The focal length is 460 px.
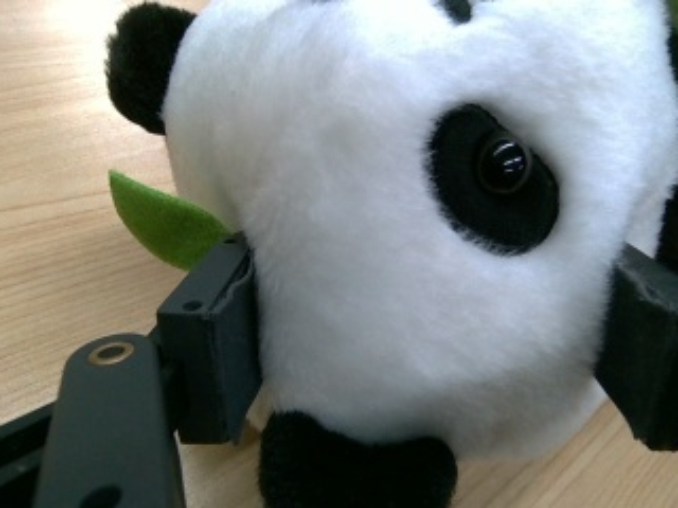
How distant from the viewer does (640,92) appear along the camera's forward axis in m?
0.079

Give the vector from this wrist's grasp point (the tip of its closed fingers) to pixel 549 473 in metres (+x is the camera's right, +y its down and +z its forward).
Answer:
(0.047, 0.061, 0.025)

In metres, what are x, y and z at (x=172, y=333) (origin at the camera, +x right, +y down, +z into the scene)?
(-0.025, 0.012, 0.071)

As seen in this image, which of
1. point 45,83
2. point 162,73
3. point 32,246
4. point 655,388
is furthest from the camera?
point 45,83

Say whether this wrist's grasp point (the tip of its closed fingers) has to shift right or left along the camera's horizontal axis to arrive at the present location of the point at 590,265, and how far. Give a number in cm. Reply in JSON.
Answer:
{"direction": "right", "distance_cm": 2.5}

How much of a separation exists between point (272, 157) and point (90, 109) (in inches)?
5.23

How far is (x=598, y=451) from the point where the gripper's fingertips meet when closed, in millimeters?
95

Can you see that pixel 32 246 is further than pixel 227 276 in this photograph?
Yes

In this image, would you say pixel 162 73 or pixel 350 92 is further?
pixel 162 73

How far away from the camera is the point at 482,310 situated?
0.261 feet

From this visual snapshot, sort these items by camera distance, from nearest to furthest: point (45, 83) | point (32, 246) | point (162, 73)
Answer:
1. point (162, 73)
2. point (32, 246)
3. point (45, 83)

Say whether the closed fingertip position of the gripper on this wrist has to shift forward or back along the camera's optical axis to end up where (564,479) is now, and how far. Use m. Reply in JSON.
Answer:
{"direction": "forward", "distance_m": 0.025}

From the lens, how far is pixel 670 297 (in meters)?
0.065

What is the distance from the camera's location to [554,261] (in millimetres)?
82

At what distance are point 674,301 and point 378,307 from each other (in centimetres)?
4.5

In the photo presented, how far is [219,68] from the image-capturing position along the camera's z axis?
0.334 feet

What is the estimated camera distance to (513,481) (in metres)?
0.133

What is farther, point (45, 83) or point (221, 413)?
point (45, 83)

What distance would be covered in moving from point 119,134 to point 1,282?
7.0cm

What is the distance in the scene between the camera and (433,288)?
0.079 metres

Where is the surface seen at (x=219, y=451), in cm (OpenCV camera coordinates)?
(-3.1, 5.3, 12.4)

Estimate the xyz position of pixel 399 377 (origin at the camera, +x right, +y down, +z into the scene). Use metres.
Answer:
(0.011, 0.022, 0.080)

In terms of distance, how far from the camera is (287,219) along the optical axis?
88 mm

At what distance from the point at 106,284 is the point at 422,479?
0.377 ft

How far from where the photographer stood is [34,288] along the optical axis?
139mm

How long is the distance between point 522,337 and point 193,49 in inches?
3.80

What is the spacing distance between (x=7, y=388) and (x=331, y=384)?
0.319 feet
